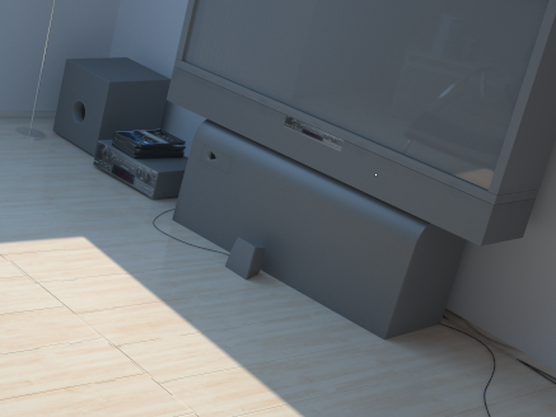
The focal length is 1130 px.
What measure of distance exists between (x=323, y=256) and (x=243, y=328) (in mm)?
563

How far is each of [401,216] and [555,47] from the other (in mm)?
850

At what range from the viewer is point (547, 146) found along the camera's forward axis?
168 inches

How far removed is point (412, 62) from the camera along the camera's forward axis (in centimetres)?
431

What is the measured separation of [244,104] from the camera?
4.84 m

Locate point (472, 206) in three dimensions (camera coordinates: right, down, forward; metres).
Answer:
(0.70, -0.01, 4.18)

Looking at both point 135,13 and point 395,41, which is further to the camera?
point 135,13

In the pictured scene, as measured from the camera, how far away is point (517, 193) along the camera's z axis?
4236 mm

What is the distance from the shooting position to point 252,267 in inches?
183

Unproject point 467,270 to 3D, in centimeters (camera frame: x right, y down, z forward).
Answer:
(77, 25, 472)

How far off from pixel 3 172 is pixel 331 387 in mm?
2058

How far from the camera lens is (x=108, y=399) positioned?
11.3 ft

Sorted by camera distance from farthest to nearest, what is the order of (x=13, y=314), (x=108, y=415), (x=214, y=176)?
(x=214, y=176) > (x=13, y=314) > (x=108, y=415)

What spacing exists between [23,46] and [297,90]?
192cm

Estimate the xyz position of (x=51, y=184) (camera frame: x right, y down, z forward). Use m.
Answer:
(-1.05, -0.11, 5.16)

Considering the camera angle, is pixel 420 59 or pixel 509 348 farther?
pixel 509 348

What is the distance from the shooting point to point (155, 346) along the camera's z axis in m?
3.87

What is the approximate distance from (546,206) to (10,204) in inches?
86.5

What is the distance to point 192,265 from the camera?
4.66 meters

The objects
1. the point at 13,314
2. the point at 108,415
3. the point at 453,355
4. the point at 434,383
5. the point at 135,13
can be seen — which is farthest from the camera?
the point at 135,13

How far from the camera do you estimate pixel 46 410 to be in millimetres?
3290

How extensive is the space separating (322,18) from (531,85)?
0.95 m

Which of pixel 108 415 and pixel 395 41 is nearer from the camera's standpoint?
pixel 108 415
